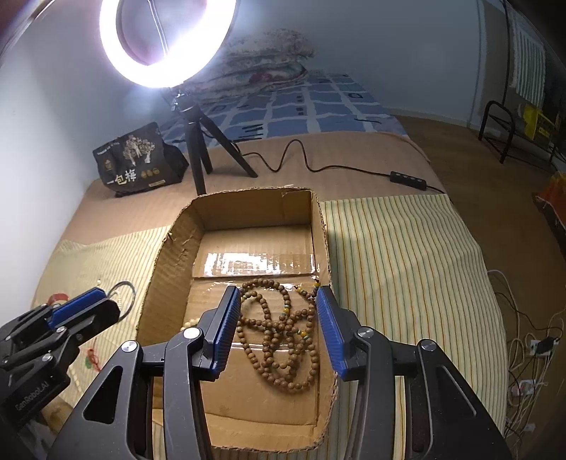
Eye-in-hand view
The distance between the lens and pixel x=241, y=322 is 0.216 metres.
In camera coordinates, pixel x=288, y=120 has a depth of 0.588 metres.
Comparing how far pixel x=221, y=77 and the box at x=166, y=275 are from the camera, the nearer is the box at x=166, y=275.
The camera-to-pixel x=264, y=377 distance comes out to 0.172 metres.
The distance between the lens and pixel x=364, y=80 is 1.127 metres.
